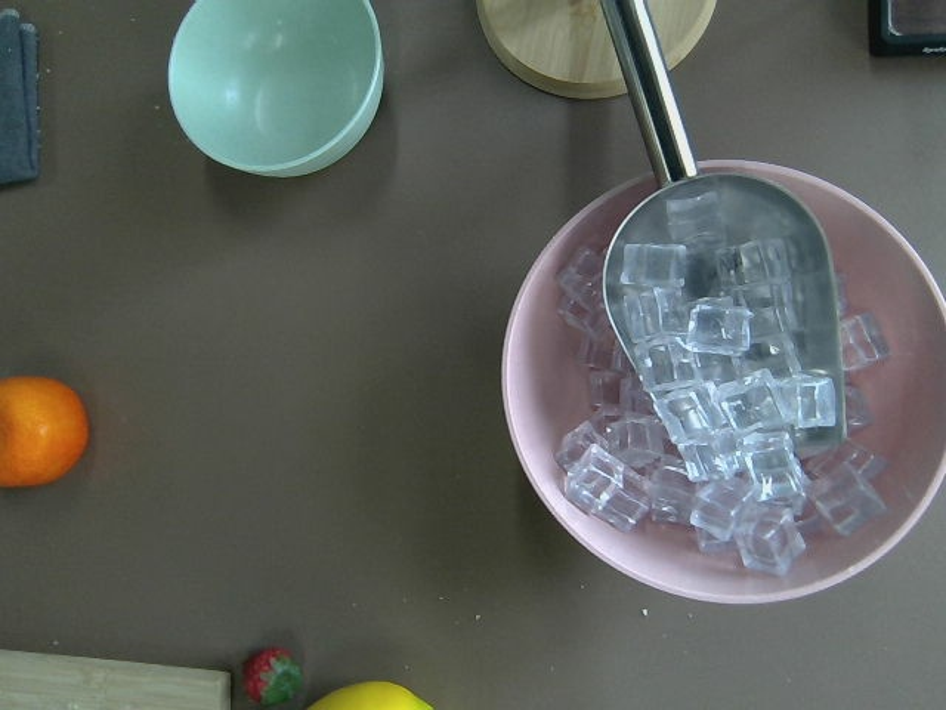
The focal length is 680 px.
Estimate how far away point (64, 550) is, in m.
0.460
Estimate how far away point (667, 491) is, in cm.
34.2
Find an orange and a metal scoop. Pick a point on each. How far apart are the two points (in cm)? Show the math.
Orange: pixel (45, 422), depth ≈ 42.3 cm
Metal scoop: pixel (757, 207), depth ≈ 31.0 cm
Gap in the image plane ≈ 41.0 cm
Depth gap = 42.3 - 31.0 = 11.3 cm
Straight-line distance = √(gap in the image plane² + depth gap²) = √(41.0² + 11.3²) = 42.5 cm
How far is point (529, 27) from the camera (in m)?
0.427
